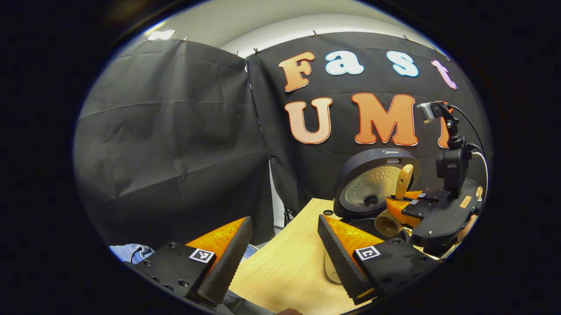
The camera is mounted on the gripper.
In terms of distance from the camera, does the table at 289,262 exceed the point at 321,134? Nope.
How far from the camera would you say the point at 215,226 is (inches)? 25 inches.
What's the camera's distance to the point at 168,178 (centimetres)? 43 centimetres.
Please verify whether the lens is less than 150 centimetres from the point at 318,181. Yep.
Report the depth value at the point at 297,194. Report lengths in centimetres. 116 centimetres.
